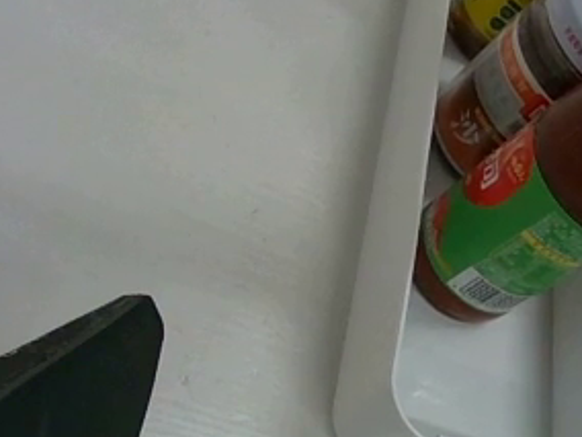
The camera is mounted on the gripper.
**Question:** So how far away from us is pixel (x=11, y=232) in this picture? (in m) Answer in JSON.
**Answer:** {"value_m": 0.258}

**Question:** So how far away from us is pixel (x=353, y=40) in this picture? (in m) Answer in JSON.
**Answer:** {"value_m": 0.361}

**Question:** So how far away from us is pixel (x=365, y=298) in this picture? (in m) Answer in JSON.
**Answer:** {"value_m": 0.283}

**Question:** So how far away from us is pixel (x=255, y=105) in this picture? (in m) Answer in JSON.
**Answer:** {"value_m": 0.320}

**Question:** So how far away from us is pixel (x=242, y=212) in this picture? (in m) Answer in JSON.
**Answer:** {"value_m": 0.295}

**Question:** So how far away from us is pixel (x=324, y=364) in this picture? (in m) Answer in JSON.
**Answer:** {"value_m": 0.281}

